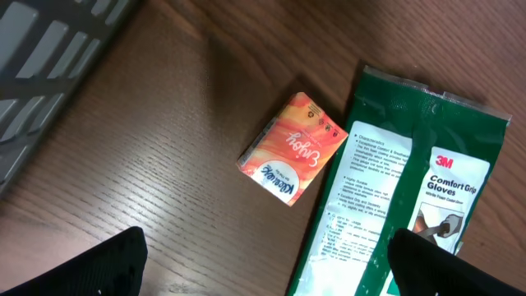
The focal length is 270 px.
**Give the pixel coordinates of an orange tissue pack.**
(292, 148)

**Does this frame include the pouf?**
No

